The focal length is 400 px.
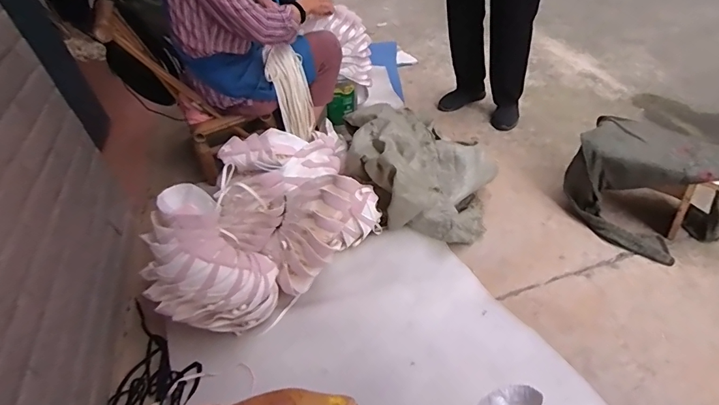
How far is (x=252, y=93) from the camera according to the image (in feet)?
4.170

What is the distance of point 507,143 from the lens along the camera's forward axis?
1620mm

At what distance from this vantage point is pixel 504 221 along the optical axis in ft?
4.239

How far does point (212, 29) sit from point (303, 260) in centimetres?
73.3

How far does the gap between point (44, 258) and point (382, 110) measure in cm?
94.5

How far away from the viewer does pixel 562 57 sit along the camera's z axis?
2141mm

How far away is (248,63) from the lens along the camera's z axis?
1248 mm

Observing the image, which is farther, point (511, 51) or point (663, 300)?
point (511, 51)

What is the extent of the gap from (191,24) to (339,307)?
91.6 centimetres

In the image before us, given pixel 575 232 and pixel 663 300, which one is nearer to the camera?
pixel 663 300

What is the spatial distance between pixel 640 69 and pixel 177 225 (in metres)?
2.297

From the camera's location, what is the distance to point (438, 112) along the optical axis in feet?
5.870

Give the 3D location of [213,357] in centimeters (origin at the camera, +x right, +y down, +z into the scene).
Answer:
(-35.3, 37.3, 97.8)

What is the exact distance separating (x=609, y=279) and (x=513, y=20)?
99.2 centimetres

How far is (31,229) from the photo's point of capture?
2.672 ft

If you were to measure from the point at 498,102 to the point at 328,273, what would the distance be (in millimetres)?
1113

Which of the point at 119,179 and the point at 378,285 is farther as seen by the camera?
the point at 119,179

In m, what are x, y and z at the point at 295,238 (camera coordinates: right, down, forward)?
(-0.159, 0.089, 1.010)

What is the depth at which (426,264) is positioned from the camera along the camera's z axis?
1.160m

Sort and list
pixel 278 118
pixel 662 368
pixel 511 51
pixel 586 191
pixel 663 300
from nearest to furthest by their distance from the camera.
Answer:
pixel 662 368, pixel 663 300, pixel 586 191, pixel 278 118, pixel 511 51

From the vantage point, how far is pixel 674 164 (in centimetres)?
110.6

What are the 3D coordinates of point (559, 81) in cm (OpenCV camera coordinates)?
(98.6, -59.3, 196.3)

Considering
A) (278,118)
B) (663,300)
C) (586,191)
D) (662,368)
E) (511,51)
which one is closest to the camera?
(662,368)
